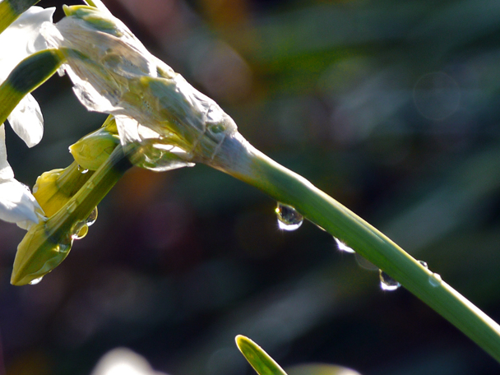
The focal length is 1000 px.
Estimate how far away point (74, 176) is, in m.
0.19
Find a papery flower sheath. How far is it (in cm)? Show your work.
Pixel: (138, 90)
Edges: (58, 23), (214, 157)
Apparent span = sqrt((214 - 58)^2 + (157 - 23)^2) = 206 px
Physical span ≈ 3.4 cm
Distance = focal length * physical span / apparent span = 1000 * 3.4 / 206 = 16.5 cm
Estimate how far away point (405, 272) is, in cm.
15.1
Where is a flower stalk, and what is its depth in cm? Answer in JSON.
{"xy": [16, 9], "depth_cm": 17.4}
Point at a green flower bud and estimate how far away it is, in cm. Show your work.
Pixel: (39, 254)
Edges: (11, 284), (67, 234)
Apparent span = sqrt((67 - 11)^2 + (284 - 234)^2) = 75 px
Physical span ≈ 1.3 cm
Distance = focal length * physical span / apparent span = 1000 * 1.3 / 75 = 17.3 cm
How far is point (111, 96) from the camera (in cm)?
17.0
